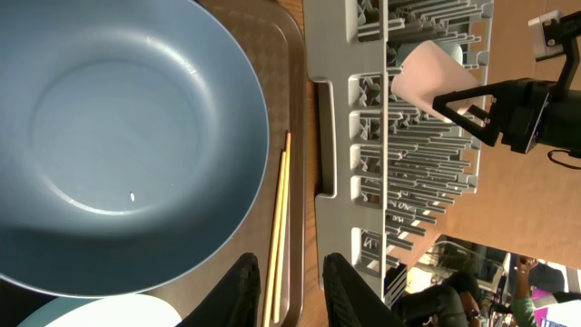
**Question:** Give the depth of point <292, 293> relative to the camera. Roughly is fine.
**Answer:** 39 centimetres.

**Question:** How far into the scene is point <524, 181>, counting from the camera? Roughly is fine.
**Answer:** 76 centimetres.

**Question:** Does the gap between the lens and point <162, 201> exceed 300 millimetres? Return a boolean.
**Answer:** False

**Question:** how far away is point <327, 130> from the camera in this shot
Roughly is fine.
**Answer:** 37 centimetres.

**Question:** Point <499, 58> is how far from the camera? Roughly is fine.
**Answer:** 74 centimetres.

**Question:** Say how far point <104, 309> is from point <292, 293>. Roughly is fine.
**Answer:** 25 centimetres.

